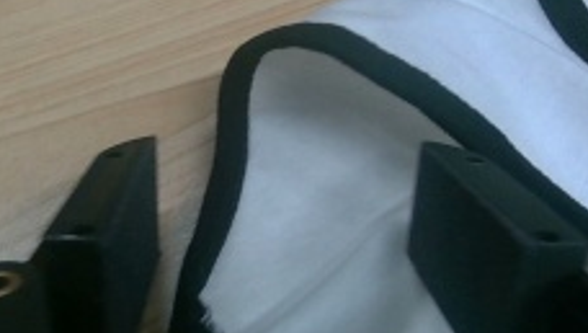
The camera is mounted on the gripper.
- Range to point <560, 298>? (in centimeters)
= 7.1
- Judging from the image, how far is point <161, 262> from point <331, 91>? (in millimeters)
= 50
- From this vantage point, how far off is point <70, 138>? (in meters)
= 0.116
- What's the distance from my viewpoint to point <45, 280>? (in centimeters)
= 6.4
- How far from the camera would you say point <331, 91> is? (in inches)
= 4.8
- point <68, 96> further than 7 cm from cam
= Yes.
